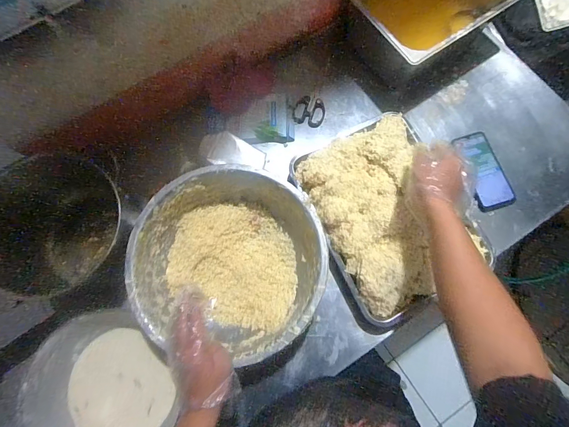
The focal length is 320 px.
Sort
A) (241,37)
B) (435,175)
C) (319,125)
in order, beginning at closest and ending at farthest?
(435,175) < (241,37) < (319,125)

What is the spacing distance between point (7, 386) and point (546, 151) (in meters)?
1.10

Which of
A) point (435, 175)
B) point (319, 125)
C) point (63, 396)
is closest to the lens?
point (435, 175)

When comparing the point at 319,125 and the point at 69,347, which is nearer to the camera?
the point at 69,347

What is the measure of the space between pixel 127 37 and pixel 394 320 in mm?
684

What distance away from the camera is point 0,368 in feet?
1.62

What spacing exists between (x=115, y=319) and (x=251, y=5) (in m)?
0.66

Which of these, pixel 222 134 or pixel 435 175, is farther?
pixel 222 134

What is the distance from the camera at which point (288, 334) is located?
0.52 meters

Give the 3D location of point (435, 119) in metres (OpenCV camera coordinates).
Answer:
(0.344, -0.214, 0.736)

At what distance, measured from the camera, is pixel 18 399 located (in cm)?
52.0

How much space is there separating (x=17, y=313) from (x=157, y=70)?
480 millimetres

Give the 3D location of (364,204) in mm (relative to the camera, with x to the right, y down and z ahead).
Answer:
(153, -17, 614)

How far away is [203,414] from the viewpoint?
0.43 metres

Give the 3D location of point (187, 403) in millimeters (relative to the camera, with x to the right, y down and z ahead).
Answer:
(-126, 246, 418)

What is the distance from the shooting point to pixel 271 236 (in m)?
0.68

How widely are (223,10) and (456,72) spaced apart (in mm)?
547

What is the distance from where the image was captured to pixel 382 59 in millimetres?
747

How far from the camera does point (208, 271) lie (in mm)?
653

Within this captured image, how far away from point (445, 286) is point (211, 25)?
0.60 m

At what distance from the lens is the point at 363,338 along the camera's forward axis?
2.052ft

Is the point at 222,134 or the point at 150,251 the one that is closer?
the point at 150,251

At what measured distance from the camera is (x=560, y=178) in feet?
2.25
